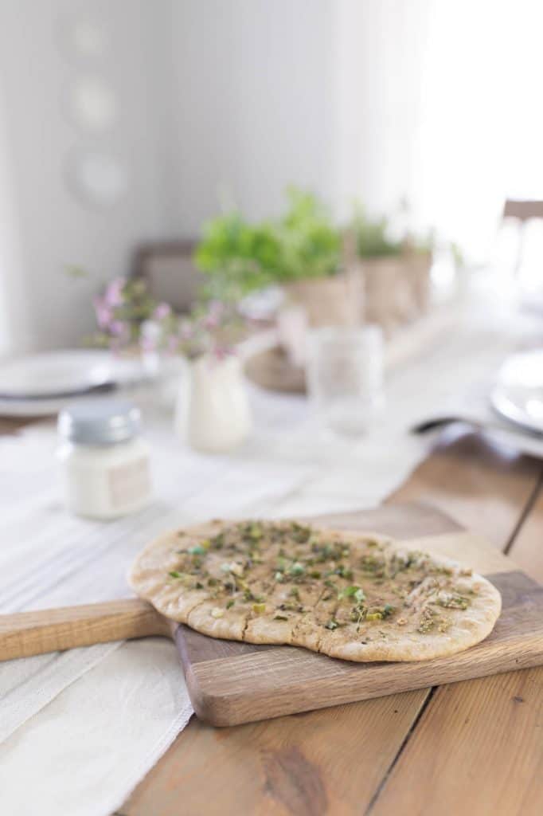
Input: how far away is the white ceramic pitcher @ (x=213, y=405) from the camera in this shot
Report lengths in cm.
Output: About 119.3 cm.
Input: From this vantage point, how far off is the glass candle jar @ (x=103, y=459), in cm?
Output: About 102.1 cm.
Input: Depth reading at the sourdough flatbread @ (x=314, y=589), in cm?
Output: About 86.5 cm.
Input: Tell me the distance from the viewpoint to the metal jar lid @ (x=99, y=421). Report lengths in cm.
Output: About 100.7 cm.
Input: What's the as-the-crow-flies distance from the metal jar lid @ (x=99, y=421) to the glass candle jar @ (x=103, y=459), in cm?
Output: About 3.4 cm.
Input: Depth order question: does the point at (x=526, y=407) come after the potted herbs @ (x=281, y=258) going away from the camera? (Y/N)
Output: N.
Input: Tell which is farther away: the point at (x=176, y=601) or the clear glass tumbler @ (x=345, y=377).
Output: The clear glass tumbler @ (x=345, y=377).
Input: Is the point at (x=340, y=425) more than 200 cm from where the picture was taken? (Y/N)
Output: N.
